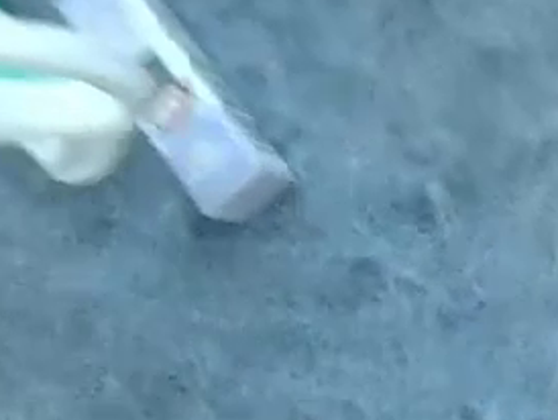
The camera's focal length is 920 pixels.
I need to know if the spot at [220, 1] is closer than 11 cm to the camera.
no
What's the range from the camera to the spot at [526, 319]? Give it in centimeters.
17 cm
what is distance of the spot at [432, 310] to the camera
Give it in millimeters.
178 mm
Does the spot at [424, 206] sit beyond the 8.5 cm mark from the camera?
yes
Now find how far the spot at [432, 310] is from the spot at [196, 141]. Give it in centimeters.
6 cm
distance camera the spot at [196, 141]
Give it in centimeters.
19 cm
